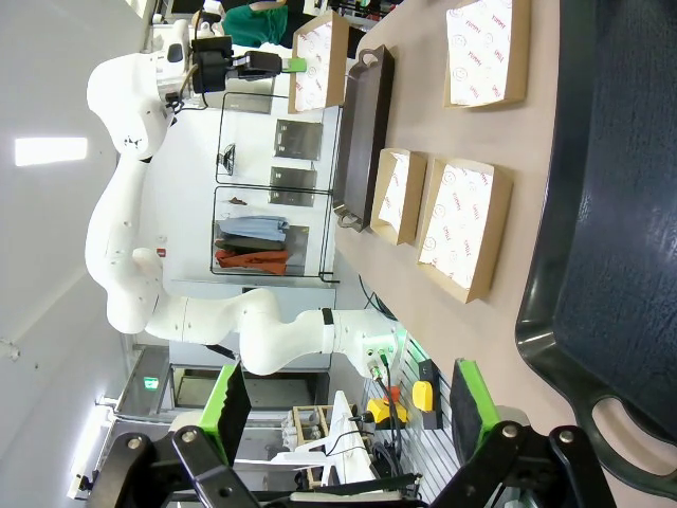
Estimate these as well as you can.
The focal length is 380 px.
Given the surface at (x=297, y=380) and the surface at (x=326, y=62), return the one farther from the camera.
My answer is the surface at (x=297, y=380).
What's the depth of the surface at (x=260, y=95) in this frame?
The camera is 3.94m from the surface at (x=260, y=95).
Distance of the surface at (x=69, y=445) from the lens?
It's 2.44m away.
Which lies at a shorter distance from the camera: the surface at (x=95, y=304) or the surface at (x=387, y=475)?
The surface at (x=387, y=475) sits closer.
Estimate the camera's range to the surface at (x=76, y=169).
Maybe 2.62m.
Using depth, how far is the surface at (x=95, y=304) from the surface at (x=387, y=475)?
Roughly 3.50m.
